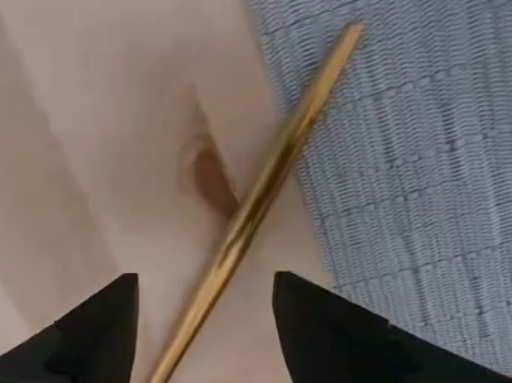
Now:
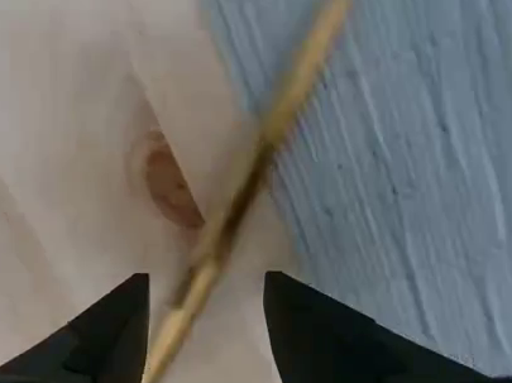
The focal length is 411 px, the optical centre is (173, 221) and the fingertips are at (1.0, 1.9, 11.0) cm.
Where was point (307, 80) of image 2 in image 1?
[332, 93]
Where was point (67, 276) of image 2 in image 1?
[117, 254]
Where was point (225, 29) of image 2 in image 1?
[271, 48]
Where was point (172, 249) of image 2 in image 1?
[210, 233]
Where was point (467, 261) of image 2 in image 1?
[464, 258]
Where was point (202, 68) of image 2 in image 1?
[247, 81]
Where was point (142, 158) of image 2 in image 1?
[192, 155]
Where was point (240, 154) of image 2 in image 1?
[273, 154]
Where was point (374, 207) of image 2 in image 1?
[386, 209]
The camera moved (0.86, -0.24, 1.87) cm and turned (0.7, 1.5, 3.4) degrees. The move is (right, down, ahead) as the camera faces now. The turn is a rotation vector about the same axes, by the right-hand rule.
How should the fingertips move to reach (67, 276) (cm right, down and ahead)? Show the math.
Match in image 1: (117, 254)
Lens distortion: small
Corrected for the turn = (117, 254) rotated by (-0.7, -1.5, -3.4) degrees = (108, 263)
Shift in x = 108 - 67 = 41 px
Pixels from centre = 108 - 173 = -65 px
Depth = (focal length * move right - pixels from centre * move ahead) / shift = (411 * 0.86 - (-65) * 1.87) / 41 = (353.46 - (-121.55)) / 41 = 475.01 / 41 = 11.6 cm
Right of the camera = (x - centre x) * depth / focal length = (67 - 173) * 11.6 / 411 = -3.0 cm
Down from the camera = (y - centre y) * depth / focal length = (276 - 221) * 11.6 / 411 = 1.6 cm
From the fingertips = (right, down, depth) - fingertips = (-3.0, 1.6, 11.6) - (1.0, 1.9, 11.0) = (-4.0, -0.3, 0.6) cm
Between the fingers? maybe
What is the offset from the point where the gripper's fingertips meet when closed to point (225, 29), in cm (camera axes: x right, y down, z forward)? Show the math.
Match in image 1: (271, 48)
Lens distortion: small
Corrected for the turn = (271, 48) rotated by (-0.7, -1.5, -3.4) degrees = (249, 50)
Shift in x = 249 - 225 = 24 px
Pixels from centre = 249 - 173 = 76 px
Depth = (focal length * move right - pixels from centre * move ahead) / shift = (411 * 0.86 - 76 * 1.87) / 24 = (353.46 - 142.12) / 24 = 211.34 / 24 = 8.8 cm
Right of the camera = (x - centre x) * depth / focal length = (225 - 173) * 8.8 / 411 = 1.1 cm
Down from the camera = (y - centre y) * depth / focal length = (29 - 221) * 8.8 / 411 = -4.1 cm
From the fingertips = (right, down, depth) - fingertips = (1.1, -4.1, 8.8) - (1.0, 1.9, 11.0) = (0.1, -6.0, -2.2) cm
Between the fingers? no
